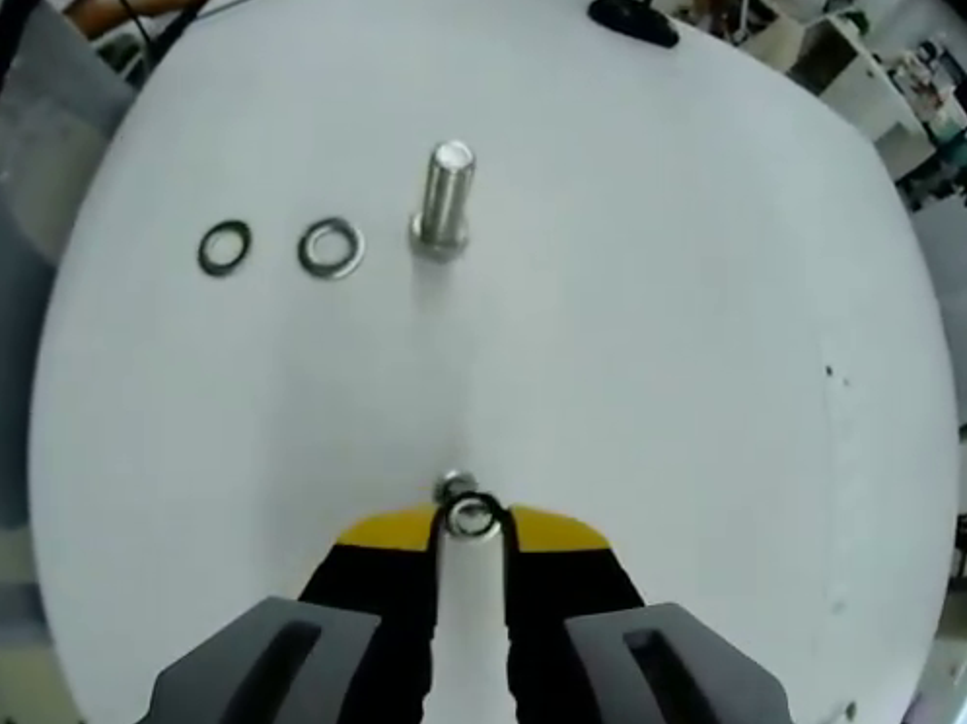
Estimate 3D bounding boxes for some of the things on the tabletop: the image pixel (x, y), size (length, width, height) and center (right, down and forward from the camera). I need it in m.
1. silver metal bolt: [438, 230]; [0.027, 0.022, 0.065]; [-0.017, -0.070, 0.179] m

